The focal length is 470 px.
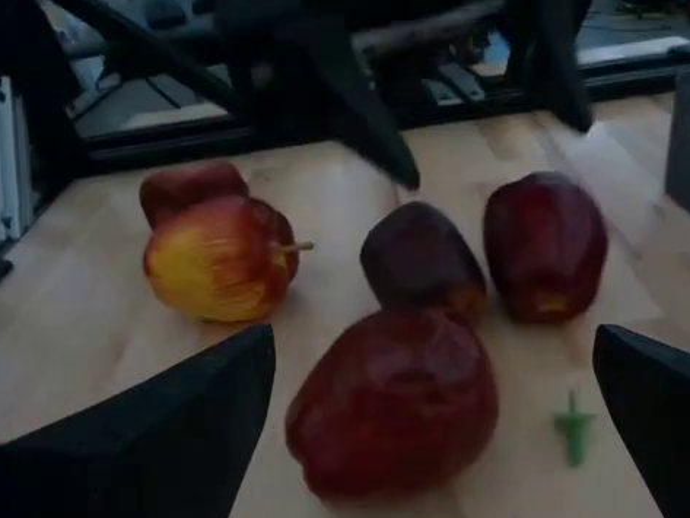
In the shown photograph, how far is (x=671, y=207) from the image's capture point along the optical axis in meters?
0.317

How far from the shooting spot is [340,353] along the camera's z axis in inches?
7.28

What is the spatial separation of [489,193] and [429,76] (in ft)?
0.620

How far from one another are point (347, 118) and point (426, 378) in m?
0.107

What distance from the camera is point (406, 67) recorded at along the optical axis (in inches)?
18.96

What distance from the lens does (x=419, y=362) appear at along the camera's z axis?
174mm

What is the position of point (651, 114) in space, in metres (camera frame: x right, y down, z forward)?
(0.298, -0.141, 0.432)

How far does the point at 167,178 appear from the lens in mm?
343

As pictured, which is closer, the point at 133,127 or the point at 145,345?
the point at 145,345

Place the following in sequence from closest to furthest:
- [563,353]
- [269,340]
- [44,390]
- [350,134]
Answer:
[269,340] < [350,134] < [563,353] < [44,390]

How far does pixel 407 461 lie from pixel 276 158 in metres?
0.374

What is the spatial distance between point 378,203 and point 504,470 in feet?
0.774

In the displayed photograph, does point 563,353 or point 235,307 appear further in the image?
point 235,307

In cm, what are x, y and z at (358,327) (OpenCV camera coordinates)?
(0.6, 2.8, 19.5)

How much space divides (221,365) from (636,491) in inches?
7.26

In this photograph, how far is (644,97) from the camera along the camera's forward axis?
1.531ft

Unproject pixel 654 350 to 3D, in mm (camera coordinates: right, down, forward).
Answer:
(59, 18, 84)

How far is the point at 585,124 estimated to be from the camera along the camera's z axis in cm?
19.1

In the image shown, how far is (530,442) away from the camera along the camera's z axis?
0.670 ft

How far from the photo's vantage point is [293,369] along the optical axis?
10.43 inches

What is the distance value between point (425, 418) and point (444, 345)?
29 mm

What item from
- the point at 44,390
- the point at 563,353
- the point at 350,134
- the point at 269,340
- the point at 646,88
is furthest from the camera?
the point at 646,88

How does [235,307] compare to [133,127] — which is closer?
[235,307]
